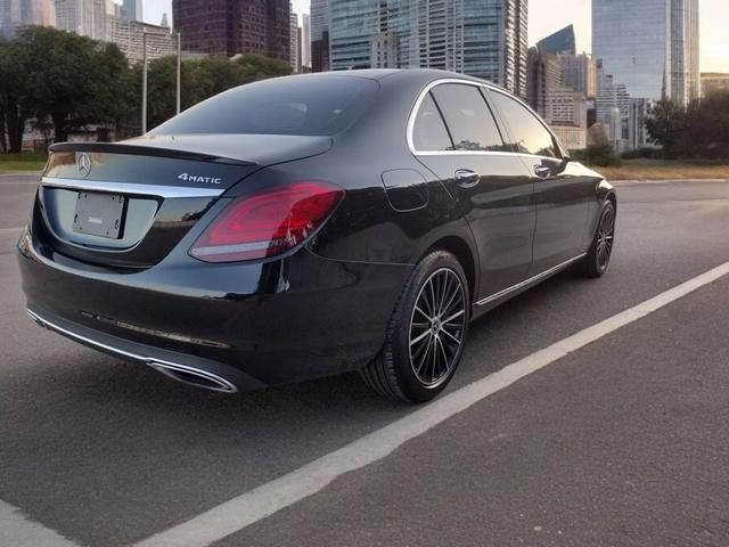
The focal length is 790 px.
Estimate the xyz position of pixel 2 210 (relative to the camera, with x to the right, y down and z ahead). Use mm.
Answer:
(-6258, -1094, 13641)

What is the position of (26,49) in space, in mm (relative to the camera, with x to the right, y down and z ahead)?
(-23603, -15642, 55094)

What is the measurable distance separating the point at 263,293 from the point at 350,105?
50.1 inches

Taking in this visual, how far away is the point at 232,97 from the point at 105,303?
170 centimetres

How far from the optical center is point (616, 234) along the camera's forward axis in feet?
33.7

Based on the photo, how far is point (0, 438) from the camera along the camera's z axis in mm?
3373

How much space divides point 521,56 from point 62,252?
60175 mm

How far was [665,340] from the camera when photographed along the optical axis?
4.98 m

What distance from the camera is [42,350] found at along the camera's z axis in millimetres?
4637

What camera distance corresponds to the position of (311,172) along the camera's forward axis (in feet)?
10.5

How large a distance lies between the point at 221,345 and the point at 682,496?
71.0 inches

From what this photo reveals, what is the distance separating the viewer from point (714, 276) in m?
7.18

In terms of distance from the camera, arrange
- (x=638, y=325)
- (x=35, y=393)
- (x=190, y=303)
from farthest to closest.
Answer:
(x=638, y=325), (x=35, y=393), (x=190, y=303)

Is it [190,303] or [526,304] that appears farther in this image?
[526,304]

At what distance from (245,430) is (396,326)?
2.68 feet

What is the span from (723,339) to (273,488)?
3.37 metres

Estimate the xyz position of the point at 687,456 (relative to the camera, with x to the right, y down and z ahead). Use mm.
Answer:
(1316, 745, 3213)

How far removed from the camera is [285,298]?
306 cm

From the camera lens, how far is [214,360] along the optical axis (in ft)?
10.1

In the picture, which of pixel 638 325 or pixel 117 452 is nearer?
pixel 117 452

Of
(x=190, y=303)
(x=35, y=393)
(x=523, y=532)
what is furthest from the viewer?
(x=35, y=393)

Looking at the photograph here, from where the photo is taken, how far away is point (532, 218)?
16.1ft
